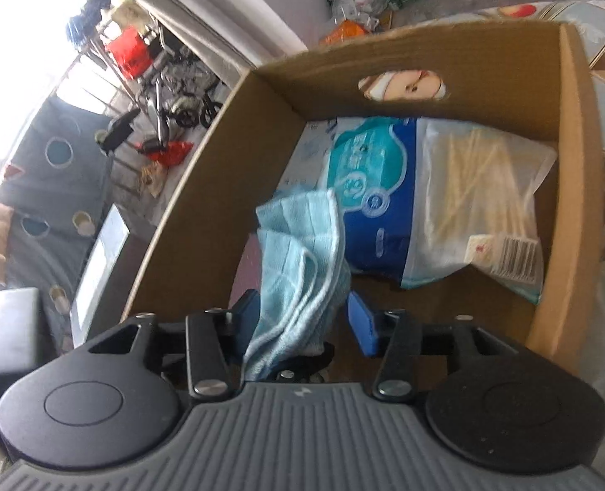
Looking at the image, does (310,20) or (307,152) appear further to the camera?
(310,20)

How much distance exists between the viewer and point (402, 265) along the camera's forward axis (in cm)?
21.5

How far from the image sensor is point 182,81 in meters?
1.40

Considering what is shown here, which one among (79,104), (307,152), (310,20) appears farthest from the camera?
(79,104)

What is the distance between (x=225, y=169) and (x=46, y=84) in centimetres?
227.3

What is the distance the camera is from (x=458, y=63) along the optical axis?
18.0cm

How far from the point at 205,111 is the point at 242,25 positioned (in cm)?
53.5

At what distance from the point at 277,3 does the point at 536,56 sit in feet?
4.35

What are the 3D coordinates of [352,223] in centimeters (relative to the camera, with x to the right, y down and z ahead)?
(3.8, -1.7, 23.6)

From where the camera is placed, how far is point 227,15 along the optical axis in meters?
1.06

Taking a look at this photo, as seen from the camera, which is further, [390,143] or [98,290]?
[98,290]

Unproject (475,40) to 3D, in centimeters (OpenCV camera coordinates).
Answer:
(11.8, -13.5, 15.3)

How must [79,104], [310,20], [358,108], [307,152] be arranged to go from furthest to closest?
[79,104] → [310,20] → [307,152] → [358,108]

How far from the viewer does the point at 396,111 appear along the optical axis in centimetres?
26.6

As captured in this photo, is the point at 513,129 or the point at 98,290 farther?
the point at 98,290

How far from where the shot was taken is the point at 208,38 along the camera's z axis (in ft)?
3.62

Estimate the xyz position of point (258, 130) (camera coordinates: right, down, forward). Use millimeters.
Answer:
(-48, -127, 329)

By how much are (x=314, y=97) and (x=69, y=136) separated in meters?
2.07

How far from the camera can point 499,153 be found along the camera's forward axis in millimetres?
188

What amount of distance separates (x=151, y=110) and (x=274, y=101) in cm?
159.2

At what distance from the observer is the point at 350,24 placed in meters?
1.15

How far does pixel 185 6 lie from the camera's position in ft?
3.16

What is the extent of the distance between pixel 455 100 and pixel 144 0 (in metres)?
1.35
